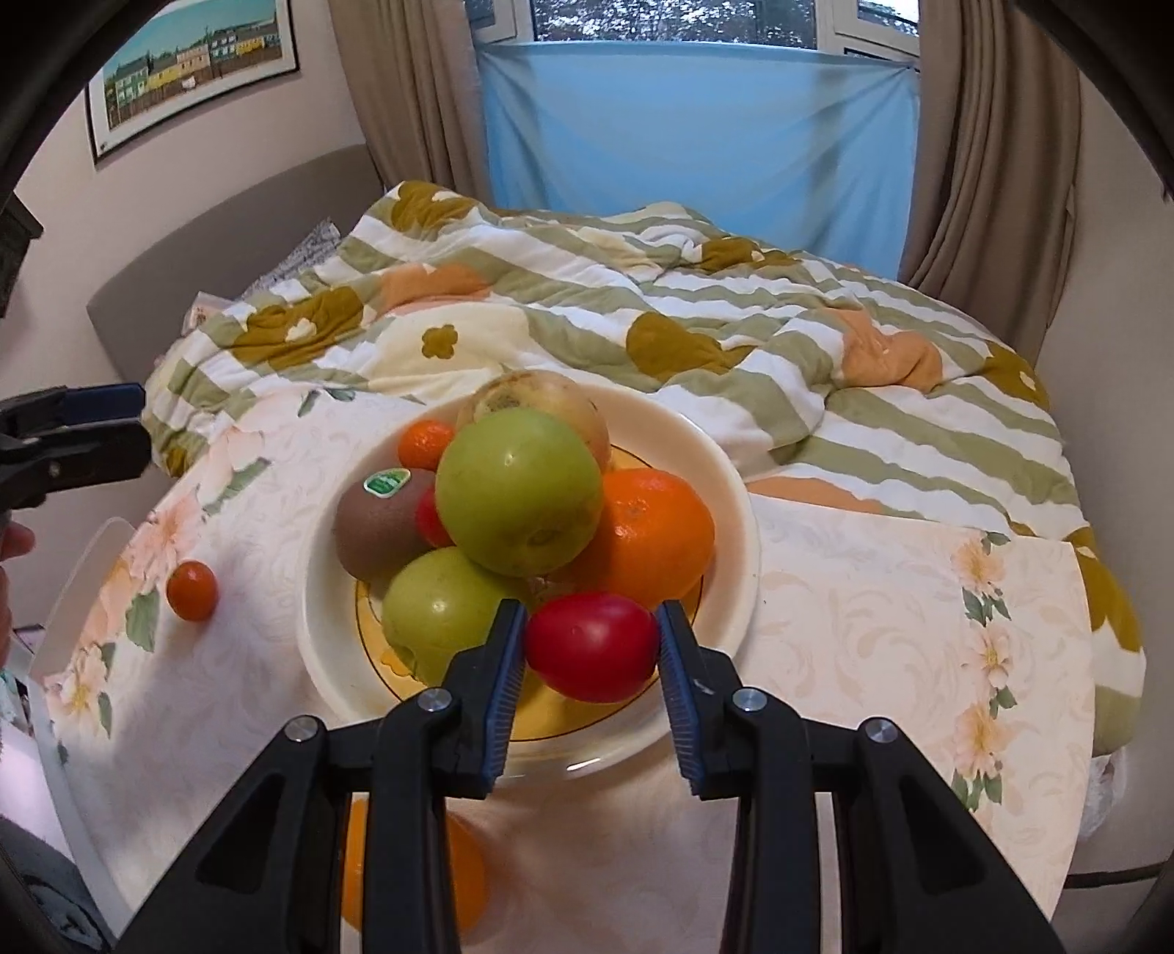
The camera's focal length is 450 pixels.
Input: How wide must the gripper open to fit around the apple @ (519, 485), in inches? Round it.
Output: 2 inches
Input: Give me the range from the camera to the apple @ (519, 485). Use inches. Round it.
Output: 5 inches
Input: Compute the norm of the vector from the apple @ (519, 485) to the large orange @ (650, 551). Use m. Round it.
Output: 0.06 metres
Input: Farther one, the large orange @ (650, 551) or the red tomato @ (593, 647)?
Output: The large orange
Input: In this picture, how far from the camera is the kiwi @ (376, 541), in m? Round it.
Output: 0.17 metres
